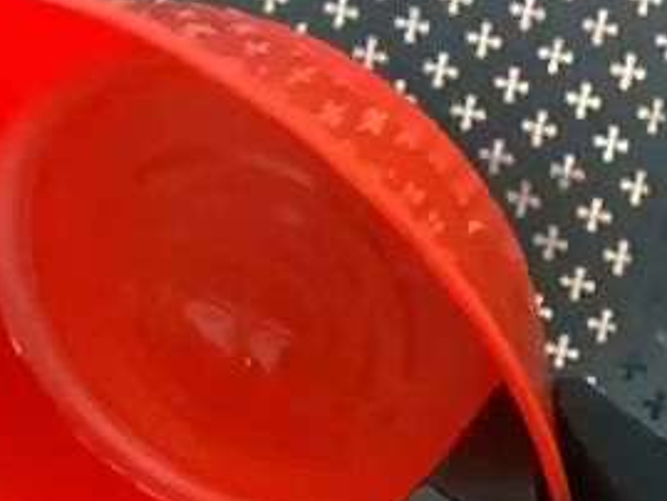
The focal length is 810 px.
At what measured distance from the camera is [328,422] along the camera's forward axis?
0.471 ft

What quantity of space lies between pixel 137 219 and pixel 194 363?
0.088ft

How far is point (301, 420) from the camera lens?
0.145 m

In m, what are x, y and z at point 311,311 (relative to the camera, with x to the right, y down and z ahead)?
(-0.003, 0.010, 0.140)

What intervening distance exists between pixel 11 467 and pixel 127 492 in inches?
0.76

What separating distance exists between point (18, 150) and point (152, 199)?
0.068 ft

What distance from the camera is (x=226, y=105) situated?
0.128 m

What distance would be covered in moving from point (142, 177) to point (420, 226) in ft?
0.236

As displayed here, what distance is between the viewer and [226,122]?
0.130 m

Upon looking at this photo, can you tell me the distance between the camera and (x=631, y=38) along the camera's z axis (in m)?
0.267

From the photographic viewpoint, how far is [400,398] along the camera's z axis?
0.137 meters

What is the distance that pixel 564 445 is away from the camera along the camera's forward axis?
0.281 feet

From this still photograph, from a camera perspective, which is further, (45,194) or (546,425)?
(45,194)

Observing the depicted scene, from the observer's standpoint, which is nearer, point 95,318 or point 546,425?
point 546,425

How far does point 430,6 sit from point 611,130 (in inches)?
2.93

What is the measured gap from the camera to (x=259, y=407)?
5.78 inches

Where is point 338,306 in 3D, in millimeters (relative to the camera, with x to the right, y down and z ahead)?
(1, 9, 138)

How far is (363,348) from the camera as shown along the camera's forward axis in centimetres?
13.9

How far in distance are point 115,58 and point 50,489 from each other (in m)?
0.075

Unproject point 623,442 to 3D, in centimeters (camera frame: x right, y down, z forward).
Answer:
(3.0, 2.0, 7.9)
